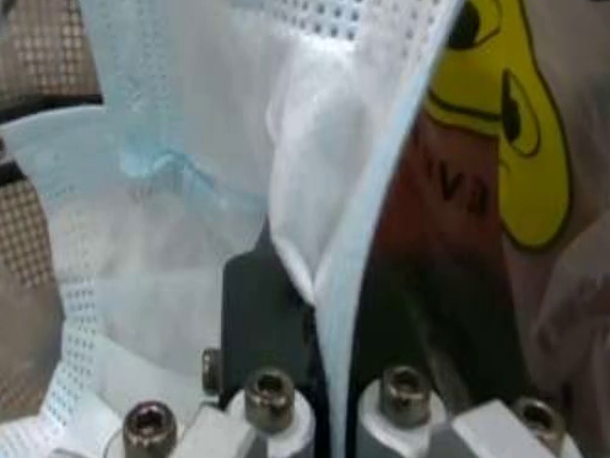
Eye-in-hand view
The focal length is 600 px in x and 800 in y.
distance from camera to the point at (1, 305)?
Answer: Roughly 20 centimeters.
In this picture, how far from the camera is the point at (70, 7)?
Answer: Maybe 20 centimeters.
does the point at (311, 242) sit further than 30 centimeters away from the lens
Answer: No
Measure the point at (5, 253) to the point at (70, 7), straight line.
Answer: I get 7 centimeters.
